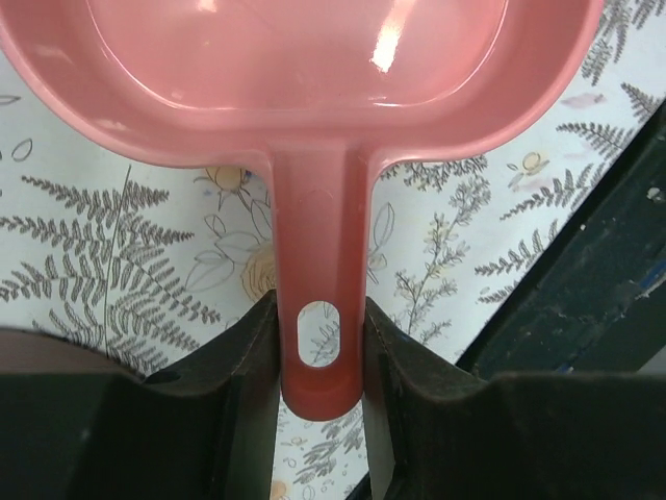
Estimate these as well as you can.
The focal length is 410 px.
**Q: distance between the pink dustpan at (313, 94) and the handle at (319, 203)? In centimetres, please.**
3.4

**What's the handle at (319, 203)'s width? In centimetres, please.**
2.4

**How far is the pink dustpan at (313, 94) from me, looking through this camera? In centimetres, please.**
11.5

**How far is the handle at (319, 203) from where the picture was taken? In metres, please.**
0.105

